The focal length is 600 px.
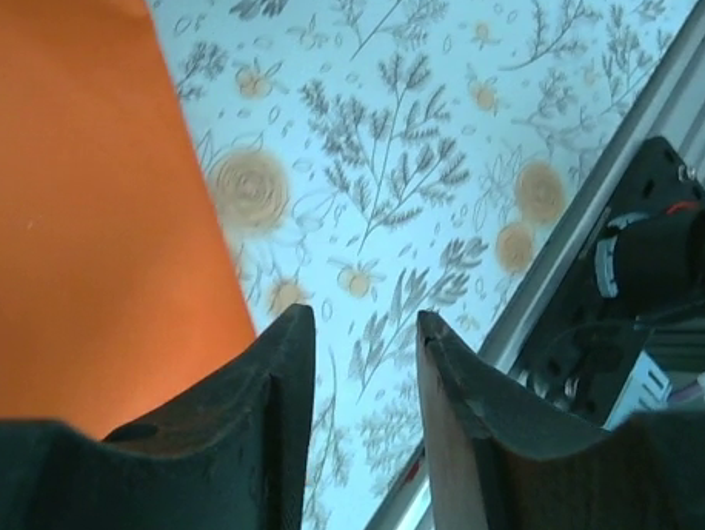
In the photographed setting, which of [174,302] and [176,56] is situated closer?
[174,302]

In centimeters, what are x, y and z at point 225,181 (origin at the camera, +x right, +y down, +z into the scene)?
(-5.8, -3.9, 27.6)

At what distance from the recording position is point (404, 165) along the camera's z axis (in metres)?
0.32

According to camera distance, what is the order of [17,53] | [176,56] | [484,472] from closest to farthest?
[484,472]
[17,53]
[176,56]

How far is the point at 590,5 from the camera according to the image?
15.75 inches

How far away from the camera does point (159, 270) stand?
248 mm

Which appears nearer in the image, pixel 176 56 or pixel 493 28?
pixel 176 56

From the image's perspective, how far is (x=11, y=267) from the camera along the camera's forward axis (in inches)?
8.74

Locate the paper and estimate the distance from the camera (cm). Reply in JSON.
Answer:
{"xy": [28, 179], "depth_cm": 22.8}

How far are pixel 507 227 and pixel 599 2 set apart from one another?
187mm

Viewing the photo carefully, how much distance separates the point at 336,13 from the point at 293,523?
26.9 centimetres

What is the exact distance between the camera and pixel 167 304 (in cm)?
24.8

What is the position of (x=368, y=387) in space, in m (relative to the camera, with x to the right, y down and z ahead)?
(0.008, 0.060, 0.299)

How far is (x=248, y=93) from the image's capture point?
0.28m

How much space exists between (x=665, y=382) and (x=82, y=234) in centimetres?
36.4

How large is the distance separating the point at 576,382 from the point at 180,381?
22.3 centimetres

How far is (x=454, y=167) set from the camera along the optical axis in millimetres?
335

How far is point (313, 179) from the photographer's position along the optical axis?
29.6cm
